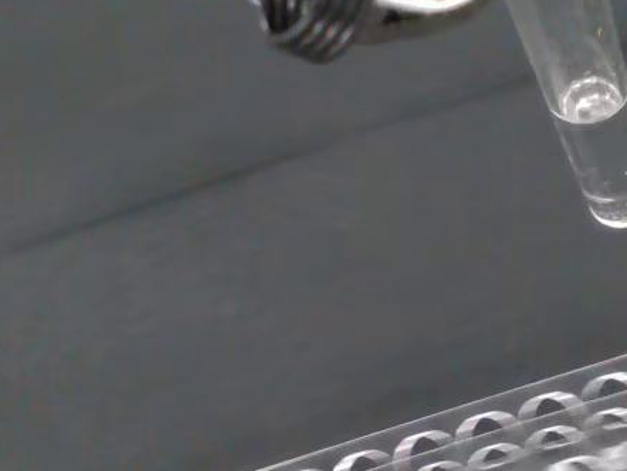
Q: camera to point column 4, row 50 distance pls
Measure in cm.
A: Looks like 61 cm.
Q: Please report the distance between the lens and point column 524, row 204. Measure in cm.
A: About 44 cm from the camera.
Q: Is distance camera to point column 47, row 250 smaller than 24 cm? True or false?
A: False.
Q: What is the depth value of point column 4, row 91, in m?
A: It's roughly 0.58 m from the lens.
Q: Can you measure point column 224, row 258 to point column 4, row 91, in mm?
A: They're about 221 mm apart.
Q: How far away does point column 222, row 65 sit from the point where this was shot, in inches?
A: I'd say 22 in.
